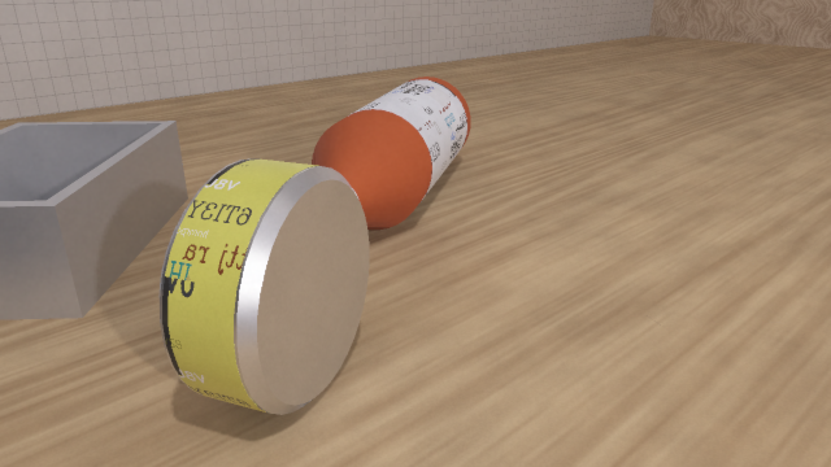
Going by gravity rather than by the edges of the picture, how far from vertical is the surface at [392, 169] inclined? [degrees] 23°
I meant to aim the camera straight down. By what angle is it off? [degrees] 67°
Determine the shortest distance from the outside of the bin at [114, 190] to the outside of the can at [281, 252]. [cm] 9.5 centimetres
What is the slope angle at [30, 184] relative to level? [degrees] 90°
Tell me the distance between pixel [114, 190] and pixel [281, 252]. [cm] 17.4 centimetres
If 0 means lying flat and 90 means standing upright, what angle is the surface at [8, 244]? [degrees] 90°
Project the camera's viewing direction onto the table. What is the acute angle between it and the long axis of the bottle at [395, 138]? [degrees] 15°
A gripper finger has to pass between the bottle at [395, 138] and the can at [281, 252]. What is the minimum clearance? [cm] 4.2 centimetres
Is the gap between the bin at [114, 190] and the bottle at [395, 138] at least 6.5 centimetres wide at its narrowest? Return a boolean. true
